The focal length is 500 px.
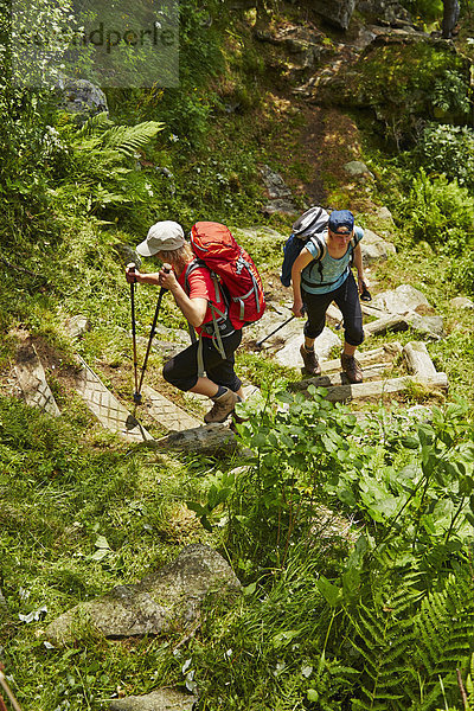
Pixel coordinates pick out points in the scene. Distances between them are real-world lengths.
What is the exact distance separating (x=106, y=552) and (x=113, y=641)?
670 millimetres

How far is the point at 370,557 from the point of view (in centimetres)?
258

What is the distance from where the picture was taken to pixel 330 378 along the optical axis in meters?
6.04

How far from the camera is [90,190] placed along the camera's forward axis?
675cm

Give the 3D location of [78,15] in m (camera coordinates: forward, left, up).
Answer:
(8.10, 2.57, 5.51)

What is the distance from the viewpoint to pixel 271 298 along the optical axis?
805 cm

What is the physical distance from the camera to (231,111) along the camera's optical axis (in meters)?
11.5

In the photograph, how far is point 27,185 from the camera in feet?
19.0

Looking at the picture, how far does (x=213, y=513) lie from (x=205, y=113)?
9.10 m

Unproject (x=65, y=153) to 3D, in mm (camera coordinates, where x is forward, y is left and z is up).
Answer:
(6508, 2232, 2634)

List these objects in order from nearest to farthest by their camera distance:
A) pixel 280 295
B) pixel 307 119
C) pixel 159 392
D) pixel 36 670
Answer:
pixel 36 670, pixel 159 392, pixel 280 295, pixel 307 119

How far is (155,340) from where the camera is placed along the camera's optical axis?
19.9 feet

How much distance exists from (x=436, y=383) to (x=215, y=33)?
10.1m

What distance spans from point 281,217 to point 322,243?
18.2 feet

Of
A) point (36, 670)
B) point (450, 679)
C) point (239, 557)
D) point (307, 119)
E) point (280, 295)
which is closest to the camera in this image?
point (450, 679)

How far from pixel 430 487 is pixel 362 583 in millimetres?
653

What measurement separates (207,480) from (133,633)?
4.47 feet

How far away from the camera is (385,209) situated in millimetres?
10898

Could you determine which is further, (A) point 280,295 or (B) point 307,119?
(B) point 307,119

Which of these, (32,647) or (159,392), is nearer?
(32,647)

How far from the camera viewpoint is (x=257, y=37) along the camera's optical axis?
1314 cm

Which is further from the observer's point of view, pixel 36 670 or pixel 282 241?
pixel 282 241

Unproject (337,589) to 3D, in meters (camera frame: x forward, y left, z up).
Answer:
(2.24, -0.45, -1.05)
